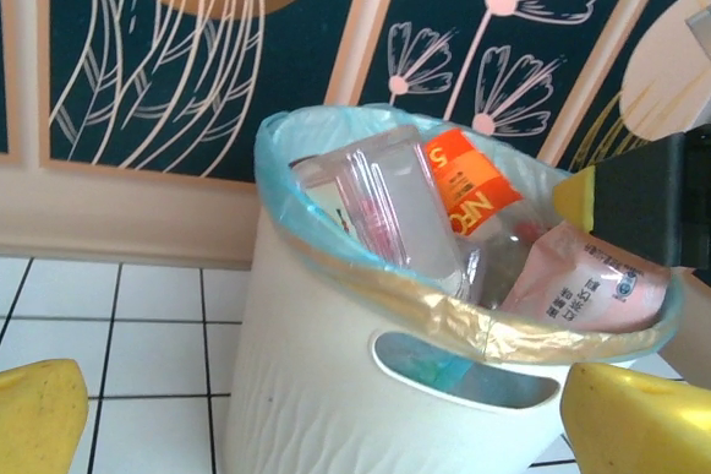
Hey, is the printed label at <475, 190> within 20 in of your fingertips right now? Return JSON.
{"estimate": true}

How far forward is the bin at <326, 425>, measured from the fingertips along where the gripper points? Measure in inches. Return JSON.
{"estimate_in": 5.0}

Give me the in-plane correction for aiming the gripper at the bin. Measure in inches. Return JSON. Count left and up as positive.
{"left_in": -0.1, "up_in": -6.5}

